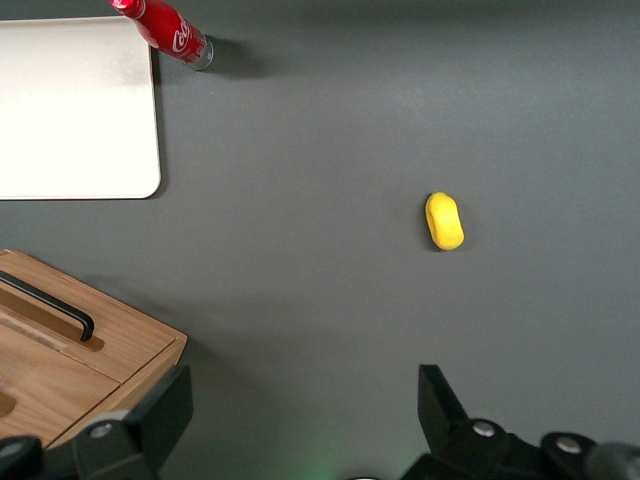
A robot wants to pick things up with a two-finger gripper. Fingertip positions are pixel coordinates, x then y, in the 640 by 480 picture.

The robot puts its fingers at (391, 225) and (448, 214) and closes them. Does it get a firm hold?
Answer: No

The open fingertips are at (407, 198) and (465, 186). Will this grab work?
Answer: No

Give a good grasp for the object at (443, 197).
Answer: [[421, 225], [461, 215]]

